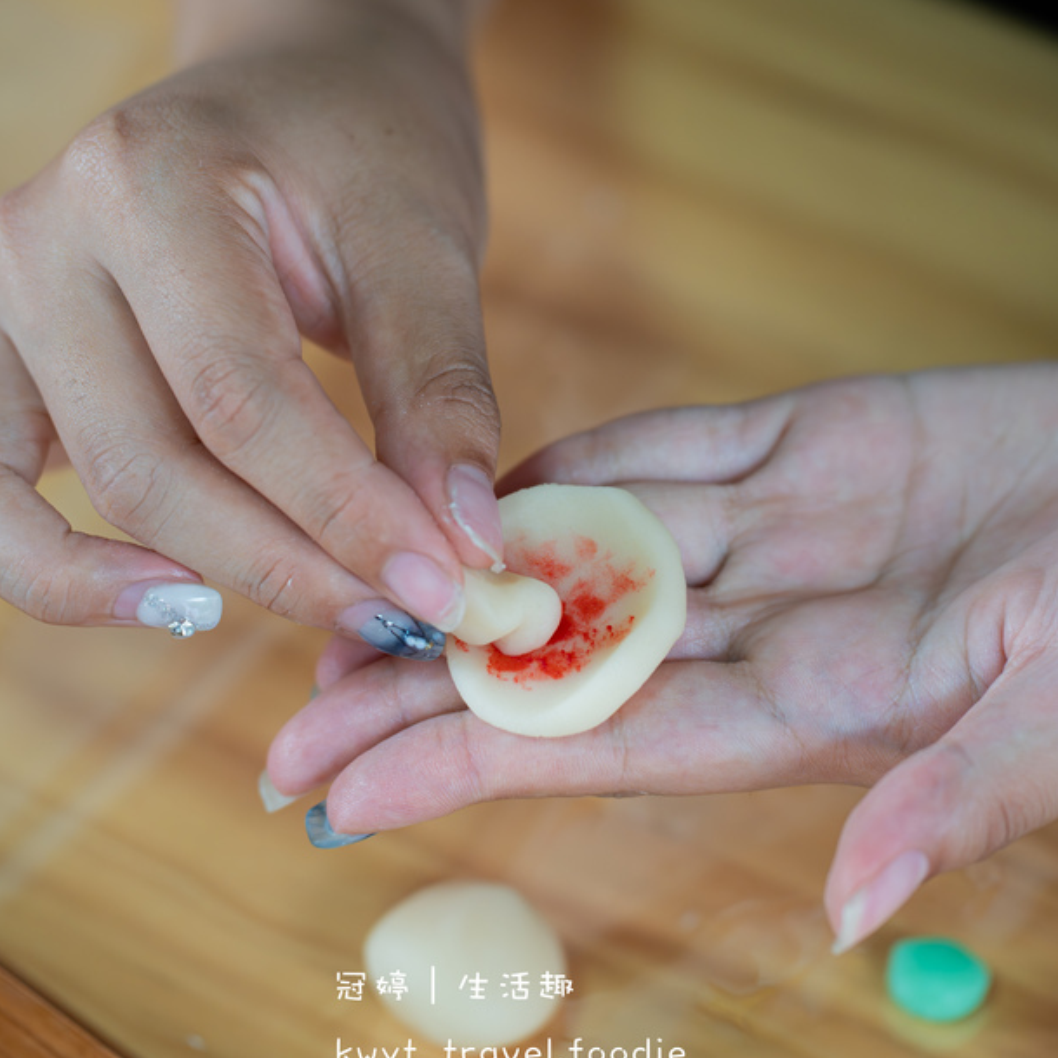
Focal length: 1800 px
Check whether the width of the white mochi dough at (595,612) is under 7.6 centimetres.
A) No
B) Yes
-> B
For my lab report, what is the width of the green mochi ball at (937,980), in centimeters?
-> 1.8 centimetres
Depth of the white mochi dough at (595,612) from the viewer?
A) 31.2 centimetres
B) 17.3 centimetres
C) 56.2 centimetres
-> A
